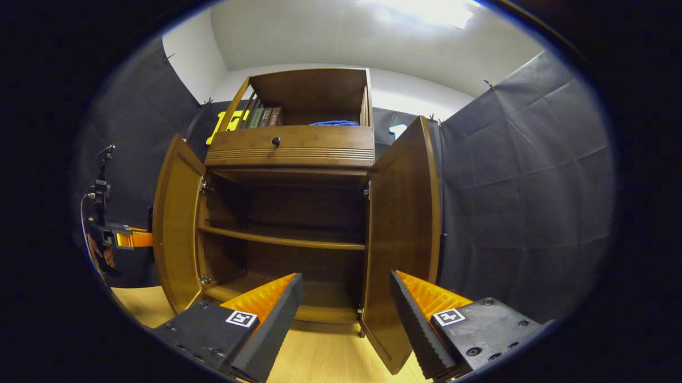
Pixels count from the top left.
Between the point at (231, 282) and the point at (418, 246), the object deeper in the scene is the point at (231, 282).
Out of the point at (356, 209) and the shoe cabinet at (290, 148), the one further from the camera is the point at (356, 209).
The distance separating the point at (231, 282) and the shoe cabinet at (290, 148) is roughly 64.5 centimetres.
Seen from the camera, the point at (207, 172) lies at a depth of 49.8 centimetres.
The image puts the point at (452, 84) at a depth of 206.1 centimetres.
